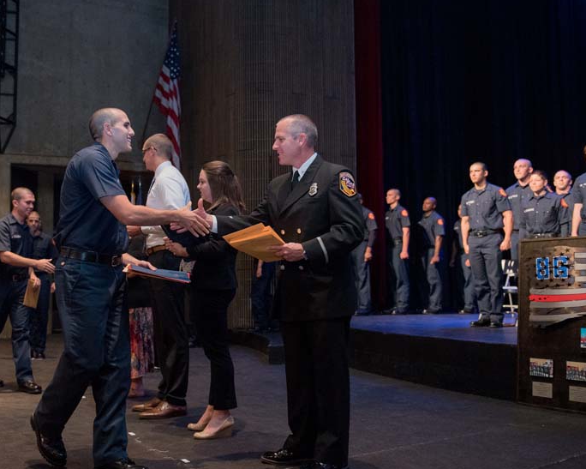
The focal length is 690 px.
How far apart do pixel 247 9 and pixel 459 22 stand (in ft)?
14.8

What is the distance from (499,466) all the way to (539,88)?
29.3 feet

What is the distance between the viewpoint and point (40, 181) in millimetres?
10284

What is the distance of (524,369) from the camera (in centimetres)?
471

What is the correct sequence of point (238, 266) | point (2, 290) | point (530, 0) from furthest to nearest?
point (530, 0)
point (238, 266)
point (2, 290)

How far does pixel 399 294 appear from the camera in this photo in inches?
393

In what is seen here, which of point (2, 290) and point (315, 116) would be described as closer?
point (2, 290)

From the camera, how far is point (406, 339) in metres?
5.85

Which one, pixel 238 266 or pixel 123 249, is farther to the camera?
pixel 238 266

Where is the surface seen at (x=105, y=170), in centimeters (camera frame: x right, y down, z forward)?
(-82, -28, 302)

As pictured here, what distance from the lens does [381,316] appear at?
8523 millimetres

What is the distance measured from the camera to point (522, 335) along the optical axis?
4733mm

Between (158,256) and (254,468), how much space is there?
5.17 feet

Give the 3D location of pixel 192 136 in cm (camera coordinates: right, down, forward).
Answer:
(-149, -145, 1022)

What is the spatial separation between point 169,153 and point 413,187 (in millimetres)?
7729

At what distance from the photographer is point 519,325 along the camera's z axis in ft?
15.6

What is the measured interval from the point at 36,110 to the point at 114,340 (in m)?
7.56

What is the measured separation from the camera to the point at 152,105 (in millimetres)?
10144

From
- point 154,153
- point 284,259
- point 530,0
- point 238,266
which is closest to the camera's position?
point 284,259

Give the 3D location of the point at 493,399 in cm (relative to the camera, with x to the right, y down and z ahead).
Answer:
(142, 117, 493)

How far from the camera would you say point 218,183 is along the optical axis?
12.6 feet

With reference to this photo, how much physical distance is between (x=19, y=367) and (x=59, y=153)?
513 cm

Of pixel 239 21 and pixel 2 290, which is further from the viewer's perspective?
pixel 239 21
